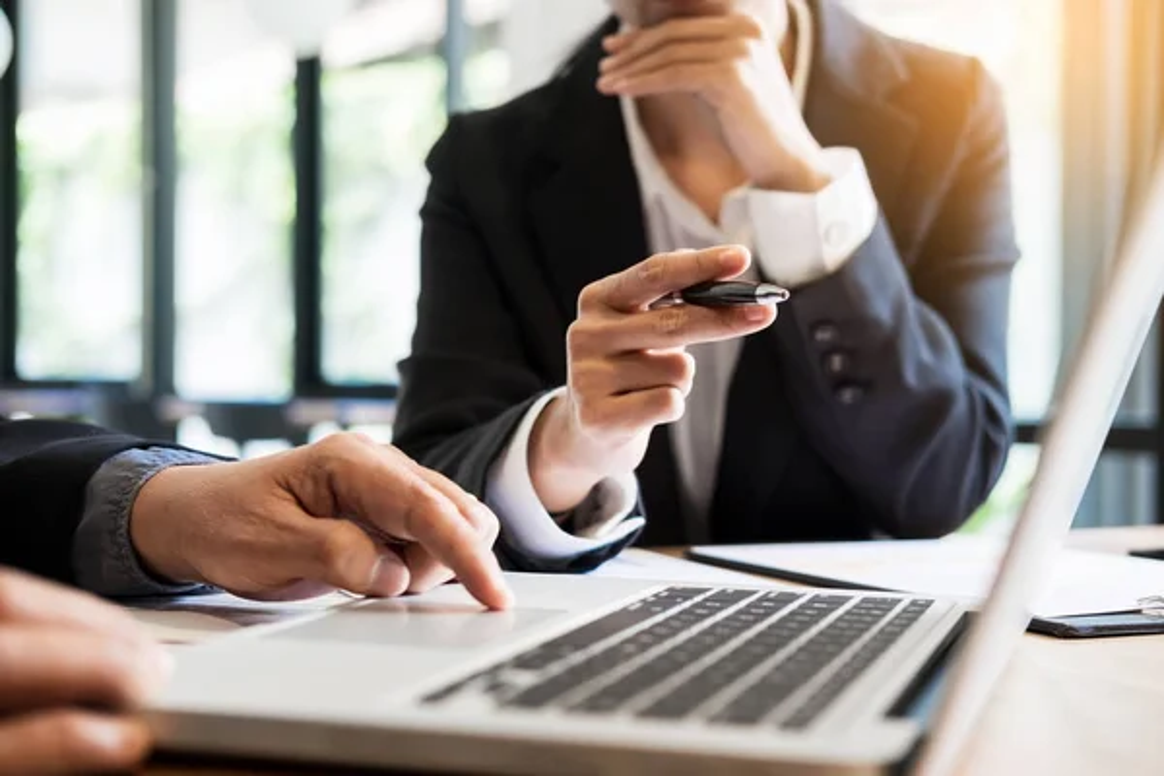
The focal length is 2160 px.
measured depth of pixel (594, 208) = 1589 millimetres
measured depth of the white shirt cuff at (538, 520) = 1173 millimetres
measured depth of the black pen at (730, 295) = 1033 millimetres
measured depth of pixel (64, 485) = 1020 millimetres
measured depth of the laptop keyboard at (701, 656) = 772 millimetres
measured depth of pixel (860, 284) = 1410 millimetres
